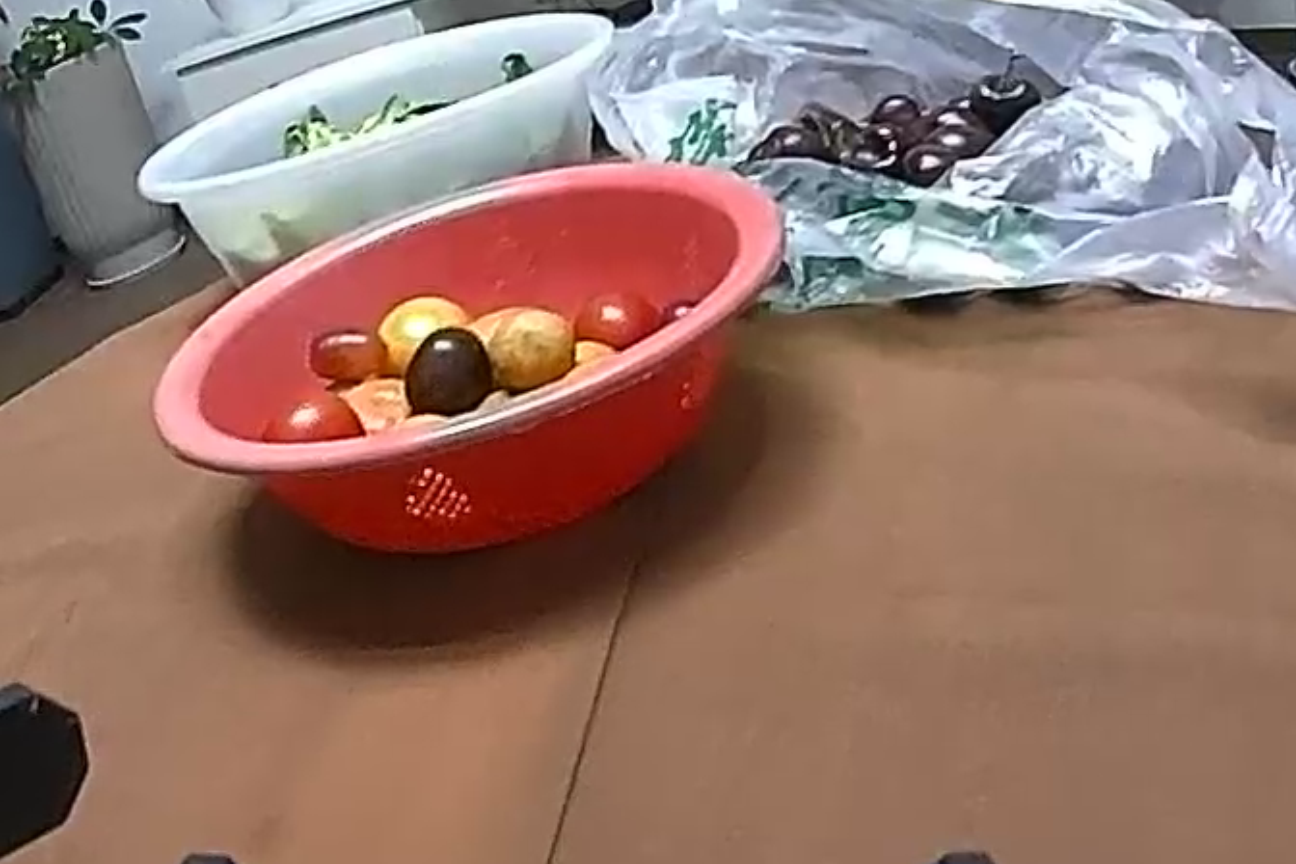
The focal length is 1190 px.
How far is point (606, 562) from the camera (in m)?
0.32
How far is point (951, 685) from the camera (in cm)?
24.9
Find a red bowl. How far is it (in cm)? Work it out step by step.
Position in the image: (540, 461)
Edge pixels: (198, 464), (769, 274)
Span in pixels = √((769 - 198)² + (464 - 274)²) = 602 px
Real span ≈ 15.5 cm
Distance from the camera = focal length · real span / span in pixels = 1190 · 15.5 / 602 = 30.6 cm
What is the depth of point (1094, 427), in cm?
31.3
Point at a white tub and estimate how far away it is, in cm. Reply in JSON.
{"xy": [242, 191], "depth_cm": 45.2}
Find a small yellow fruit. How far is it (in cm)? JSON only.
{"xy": [508, 340], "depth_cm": 33.6}
